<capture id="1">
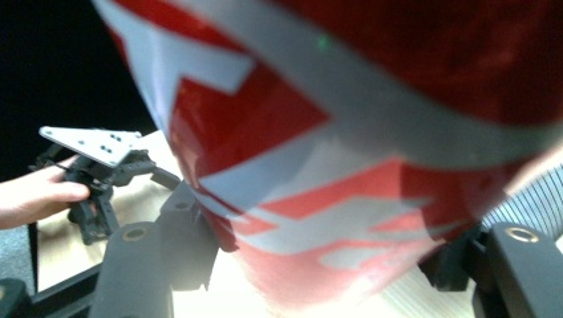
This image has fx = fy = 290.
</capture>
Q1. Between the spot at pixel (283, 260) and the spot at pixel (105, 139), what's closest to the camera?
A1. the spot at pixel (283, 260)

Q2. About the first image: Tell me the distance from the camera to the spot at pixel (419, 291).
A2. 27.7 cm

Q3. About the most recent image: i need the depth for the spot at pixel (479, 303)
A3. 7.0 cm

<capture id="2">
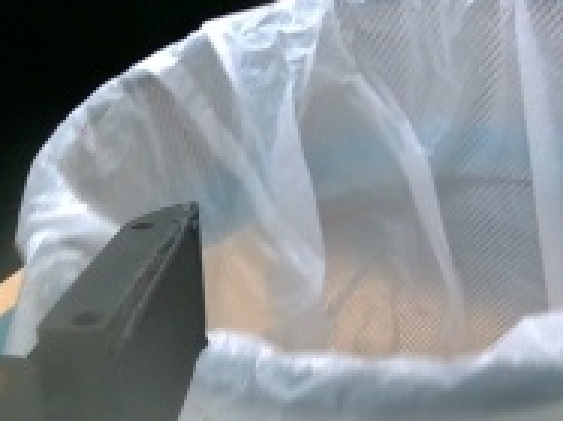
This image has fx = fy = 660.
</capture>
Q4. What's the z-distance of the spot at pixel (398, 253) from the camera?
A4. 34.8 cm

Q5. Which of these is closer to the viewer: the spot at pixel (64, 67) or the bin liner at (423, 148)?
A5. the bin liner at (423, 148)

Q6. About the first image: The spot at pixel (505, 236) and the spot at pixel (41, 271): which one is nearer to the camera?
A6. the spot at pixel (505, 236)

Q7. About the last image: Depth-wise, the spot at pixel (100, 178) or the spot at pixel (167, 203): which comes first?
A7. the spot at pixel (100, 178)

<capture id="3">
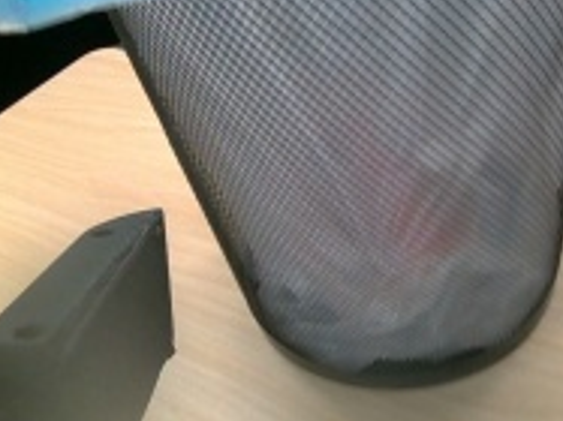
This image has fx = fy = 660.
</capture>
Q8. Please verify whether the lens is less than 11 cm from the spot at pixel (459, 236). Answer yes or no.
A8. no

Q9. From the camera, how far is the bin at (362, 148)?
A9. 23.5 cm

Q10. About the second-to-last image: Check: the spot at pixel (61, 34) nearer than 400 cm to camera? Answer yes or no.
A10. yes

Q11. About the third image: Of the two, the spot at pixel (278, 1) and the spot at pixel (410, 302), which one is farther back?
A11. the spot at pixel (410, 302)

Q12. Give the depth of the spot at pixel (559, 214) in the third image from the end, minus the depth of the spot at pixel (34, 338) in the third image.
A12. 15.3 cm

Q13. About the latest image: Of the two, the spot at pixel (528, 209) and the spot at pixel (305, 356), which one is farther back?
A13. the spot at pixel (305, 356)

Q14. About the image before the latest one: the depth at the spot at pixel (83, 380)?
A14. 7.1 cm

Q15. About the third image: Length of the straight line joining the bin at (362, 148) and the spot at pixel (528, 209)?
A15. 9.7 cm

